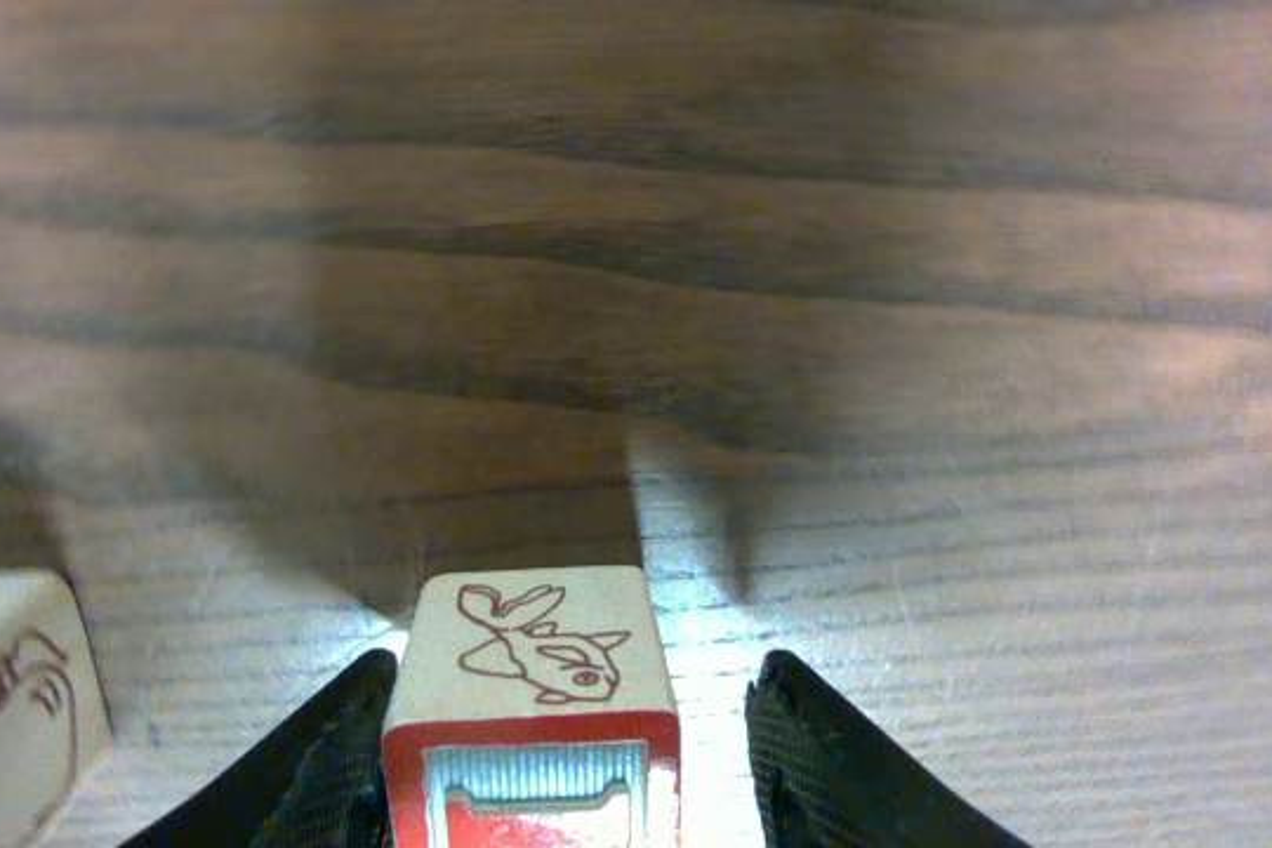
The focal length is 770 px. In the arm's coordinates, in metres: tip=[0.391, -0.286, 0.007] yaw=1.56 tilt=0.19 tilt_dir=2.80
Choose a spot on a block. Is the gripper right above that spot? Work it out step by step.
Block: pixel (531, 729)
Going straight down, the gripper lands at: (563, 695)
Gap right in the image ≈ -0.004 m
Gap up in the image ≈ 0.009 m (measured in the arm's xy plane; from this camera angle, the point appears below the landing spot)
Image right, in the arm's axes = (cos(yaw), sin(yaw)) = (cos(1.56), sin(1.56)) = (0.011, 1.000)
Image up, in the arm's axes = (-sin(yaw), cos(yaw)) = (-1.000, 0.011)
Move = gap right × image right + gap up × image up = -0.004 × (0.011, 1.000) + 0.009 × (-1.000, 0.011) = (-0.009, -0.004) m
Target = tip + move = (0.391, -0.286) + (-0.009, -0.004) = (0.382, -0.290) m
Distance to move = √((-0.009)² + (-0.004)²) = 0.010 m
Lined up (within 0.02 m)? 0.010 < 0.02, so yes
